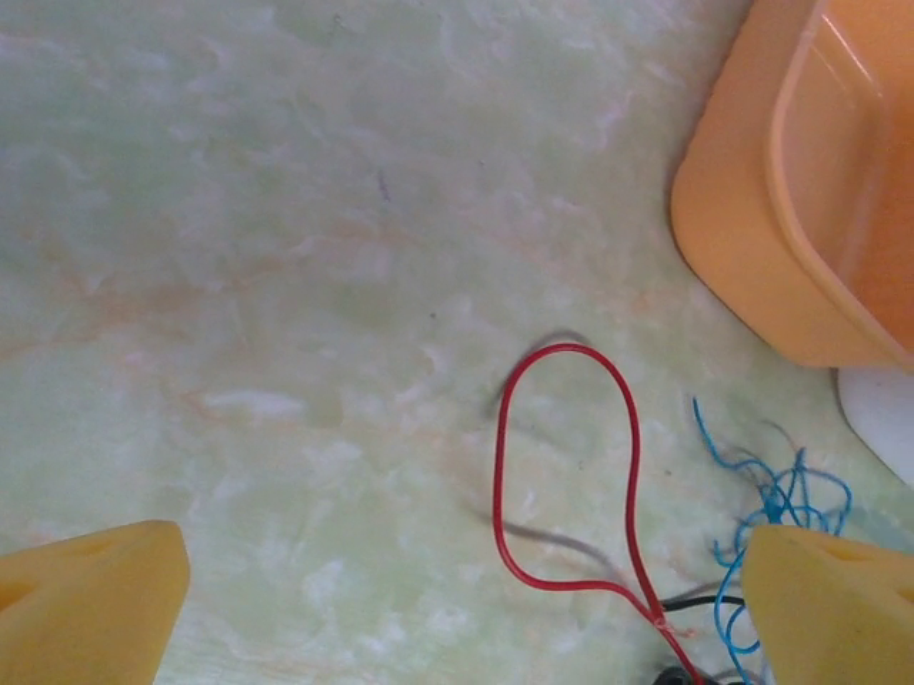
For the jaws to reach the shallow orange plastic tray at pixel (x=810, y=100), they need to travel 0.208 m to the right, 0.036 m up and 0.302 m forward.
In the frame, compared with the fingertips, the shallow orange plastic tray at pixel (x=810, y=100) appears higher.
